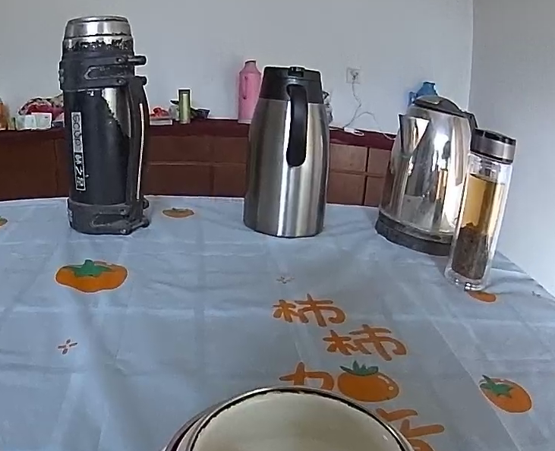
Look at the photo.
distance camera to the spot at pixel <38, 298>	46.2 centimetres.
farther from viewpoint the spot at pixel <484, 378> vs the spot at pixel <458, 137>	The spot at pixel <458, 137>.
camera-to-spot at pixel <148, 332> distance	42.4 centimetres.
